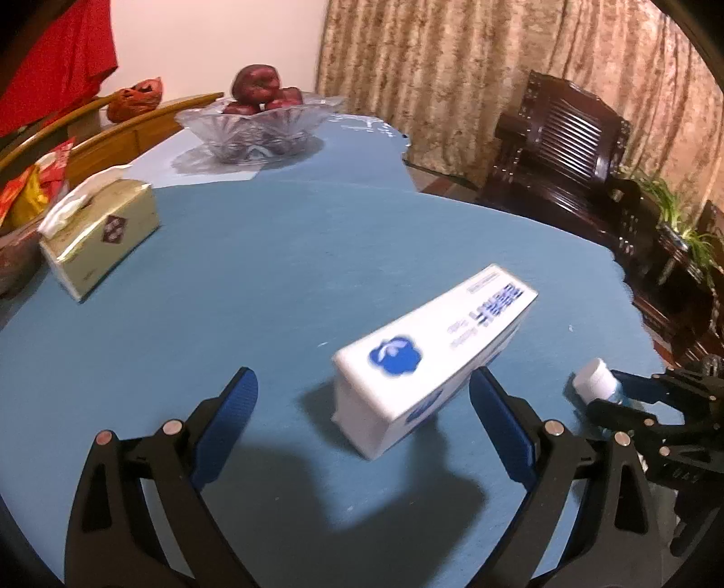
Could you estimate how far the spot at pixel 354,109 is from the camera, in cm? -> 179.6 cm
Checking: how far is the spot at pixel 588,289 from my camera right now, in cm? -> 22.7 cm
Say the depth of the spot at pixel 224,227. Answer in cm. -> 22.5 cm
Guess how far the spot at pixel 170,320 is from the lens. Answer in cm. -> 15.1 cm
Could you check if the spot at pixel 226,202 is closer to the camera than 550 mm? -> yes
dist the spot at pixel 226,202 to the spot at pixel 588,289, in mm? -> 394 mm
